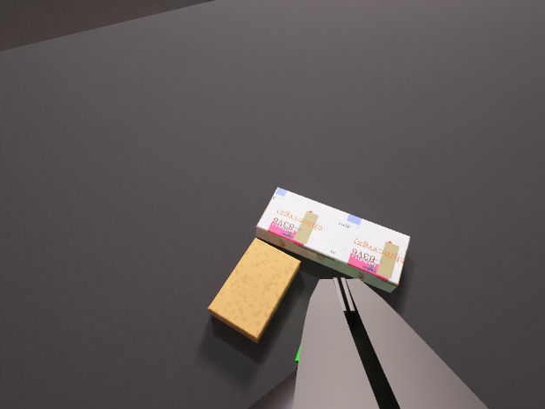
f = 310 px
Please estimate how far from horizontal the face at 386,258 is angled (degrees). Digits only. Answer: 0
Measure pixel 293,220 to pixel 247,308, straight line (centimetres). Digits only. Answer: 7
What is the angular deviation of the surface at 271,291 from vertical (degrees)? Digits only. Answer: 90
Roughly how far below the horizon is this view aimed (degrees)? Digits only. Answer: 56
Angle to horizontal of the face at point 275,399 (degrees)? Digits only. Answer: 58
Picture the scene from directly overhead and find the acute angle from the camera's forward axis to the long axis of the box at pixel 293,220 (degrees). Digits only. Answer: 68
